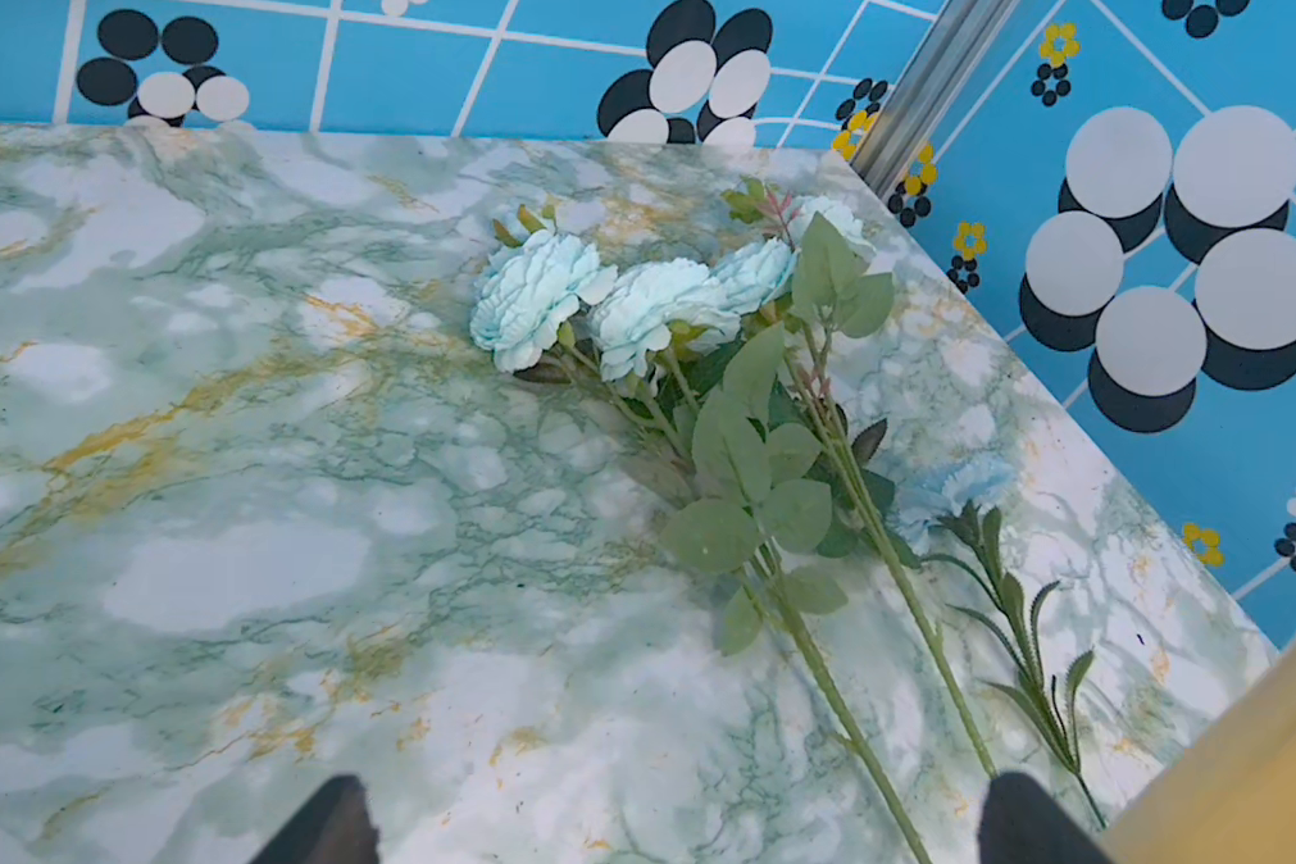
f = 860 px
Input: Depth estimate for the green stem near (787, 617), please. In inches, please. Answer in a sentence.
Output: The green stem near (787, 617) has a depth from the camera of 15 in.
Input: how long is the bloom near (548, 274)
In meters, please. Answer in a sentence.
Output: A ruler laid along the bloom near (548, 274) would read about 0.07 m.
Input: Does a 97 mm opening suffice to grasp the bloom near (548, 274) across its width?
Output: yes
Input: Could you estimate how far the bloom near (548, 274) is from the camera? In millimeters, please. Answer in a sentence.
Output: Relative to the camera, the bloom near (548, 274) sits at a depth of 412 mm.
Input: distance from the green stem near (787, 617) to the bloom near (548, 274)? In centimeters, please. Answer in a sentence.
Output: The 3D distance between the green stem near (787, 617) and the bloom near (548, 274) comes to 18 cm.
